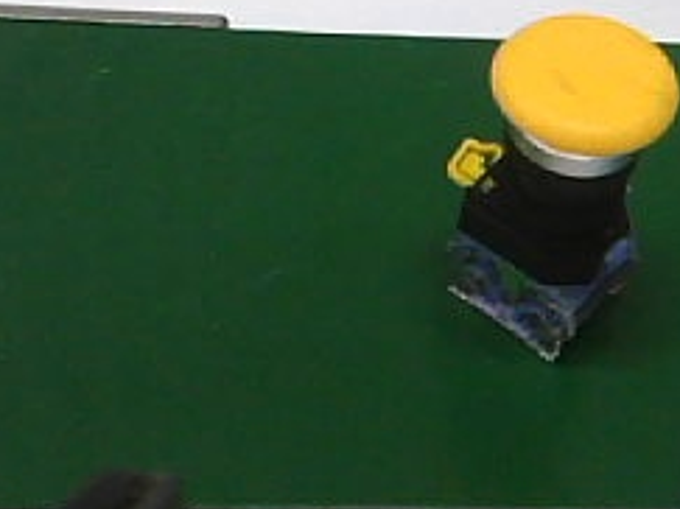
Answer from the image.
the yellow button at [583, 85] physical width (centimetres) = 3.6
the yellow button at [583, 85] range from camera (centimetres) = 26.4
